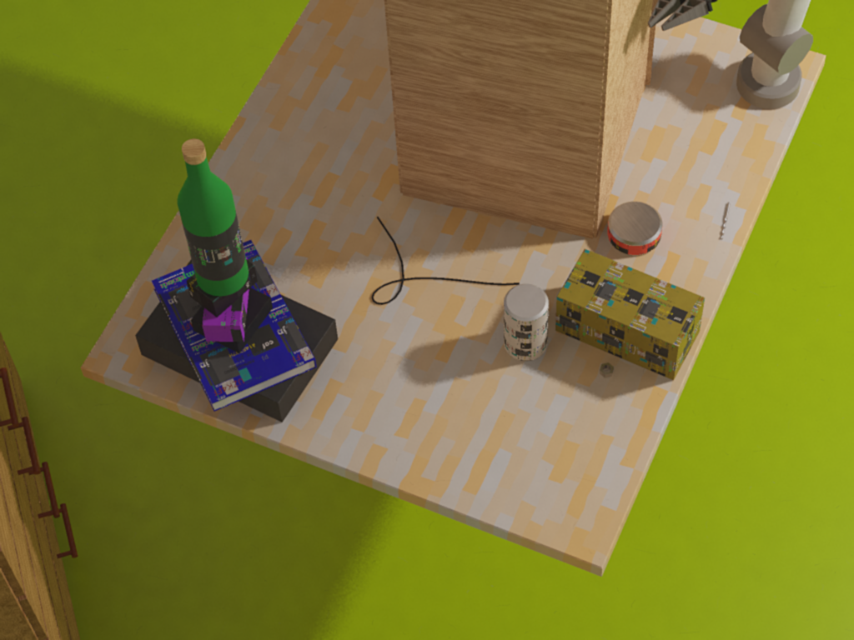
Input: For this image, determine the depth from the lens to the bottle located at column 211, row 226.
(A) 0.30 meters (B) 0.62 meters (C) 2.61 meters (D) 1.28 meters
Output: (C)
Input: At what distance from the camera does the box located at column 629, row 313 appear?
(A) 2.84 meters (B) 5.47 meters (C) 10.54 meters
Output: (A)
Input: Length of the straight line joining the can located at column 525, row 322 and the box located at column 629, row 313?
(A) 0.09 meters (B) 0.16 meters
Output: (B)
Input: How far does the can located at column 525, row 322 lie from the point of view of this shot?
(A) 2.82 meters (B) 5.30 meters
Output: (A)
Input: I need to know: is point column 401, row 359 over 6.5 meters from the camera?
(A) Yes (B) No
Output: (B)
